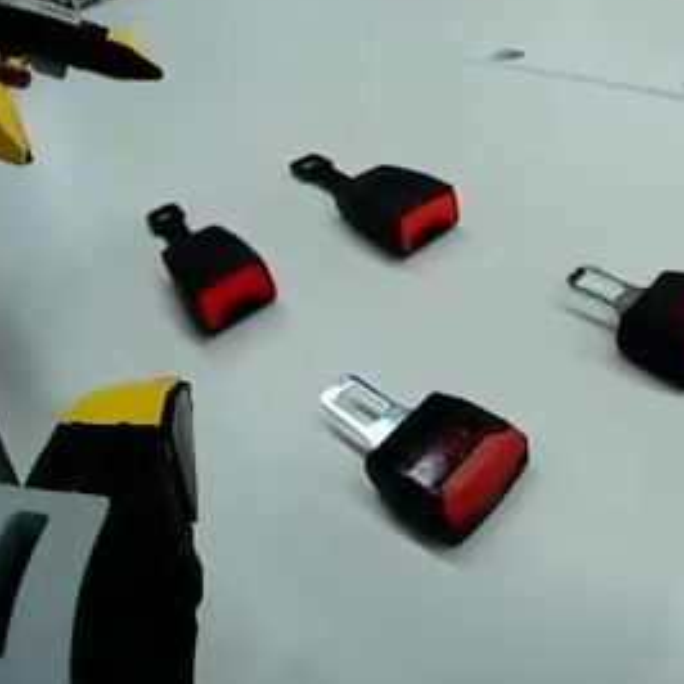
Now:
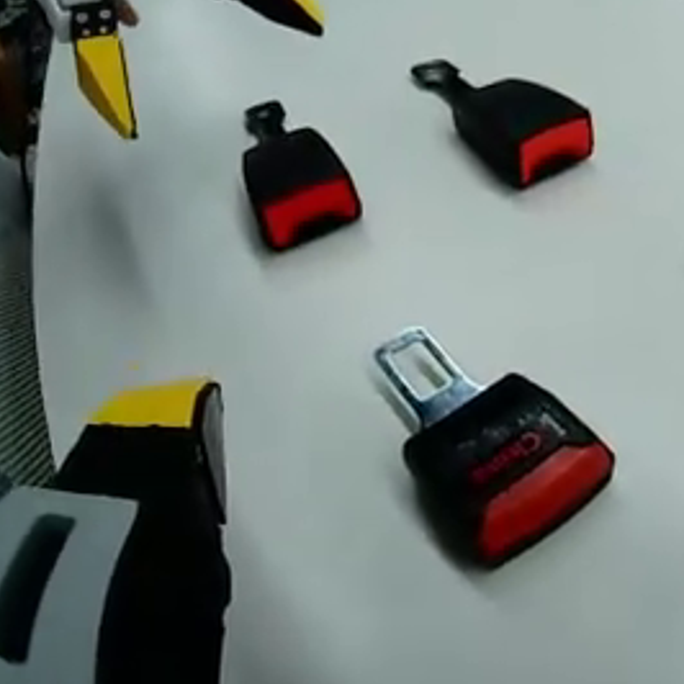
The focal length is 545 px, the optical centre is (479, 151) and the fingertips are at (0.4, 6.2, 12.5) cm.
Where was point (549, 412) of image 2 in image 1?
[471, 413]
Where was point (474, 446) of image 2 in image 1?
[420, 446]
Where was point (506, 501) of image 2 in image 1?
[458, 480]
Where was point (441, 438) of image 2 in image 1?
[392, 447]
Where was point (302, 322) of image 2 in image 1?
[249, 388]
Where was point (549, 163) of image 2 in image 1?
[424, 233]
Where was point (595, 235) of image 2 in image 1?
[472, 284]
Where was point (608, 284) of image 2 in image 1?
[490, 319]
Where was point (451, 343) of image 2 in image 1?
[376, 383]
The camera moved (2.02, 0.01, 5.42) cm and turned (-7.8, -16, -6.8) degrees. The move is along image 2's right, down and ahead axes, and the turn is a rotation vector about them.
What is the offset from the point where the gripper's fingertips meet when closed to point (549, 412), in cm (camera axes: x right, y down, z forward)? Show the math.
Same point in image 1: (471, 413)
Lens distortion: significant, but it mostly cancels in the depth
Corrected for the turn = (471, 413) rotated by (7.8, 16, 6.8) degrees = (596, 339)
Shift in y = 339 - 412 = -73 px
Pixels from centre = 339 - 151 = 188 px
Depth = (focal length * move down - pixels from centre * move ahead) / shift = (545 * 0.01 - 188 * 5.42) / (-73) = (5.45 - 1018.96) / (-73) = -1013.51 / (-73) = 13.9 cm
Right of the camera ≈ 1.9 cm
Down from the camera ≈ 7.4 cm
From the fingertips = (right, down, depth) - fingertips = (1.9, 7.4, 13.9) - (0.4, 6.2, 12.5) = (1.5, 1.2, 1.4) cm
Between the fingers? maybe
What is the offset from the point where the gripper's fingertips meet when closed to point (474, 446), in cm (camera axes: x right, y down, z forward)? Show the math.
Same point in image 1: (420, 446)
Lens distortion: too large to triangulate
Estimated depth ≈ 13.6 cm
Right of the camera ≈ -0.2 cm
Down from the camera ≈ 8.2 cm
From the fingertips = (right, down, depth) - fingertips = (-0.2, 8.2, 13.6) - (0.4, 6.2, 12.5) = (-0.6, 2.0, 1.1) cm
Between the fingers? no
